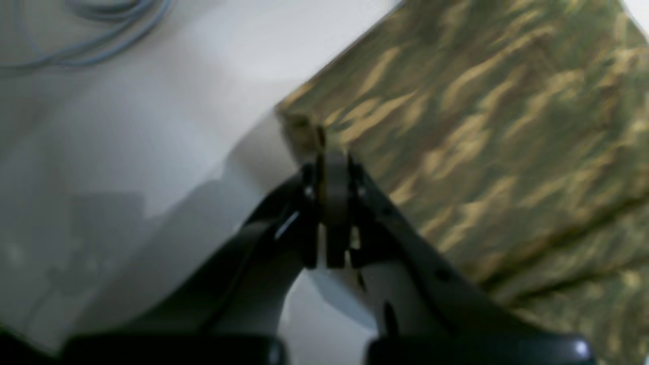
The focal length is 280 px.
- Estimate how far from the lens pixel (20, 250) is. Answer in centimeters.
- about 22.9 centimeters
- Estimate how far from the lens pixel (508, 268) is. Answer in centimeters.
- about 26.4 centimeters
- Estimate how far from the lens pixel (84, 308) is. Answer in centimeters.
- about 23.3 centimeters
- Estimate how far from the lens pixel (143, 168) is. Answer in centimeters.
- about 24.1 centimeters
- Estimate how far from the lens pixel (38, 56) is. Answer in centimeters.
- about 23.5 centimeters
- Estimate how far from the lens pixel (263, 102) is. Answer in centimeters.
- about 25.3 centimeters
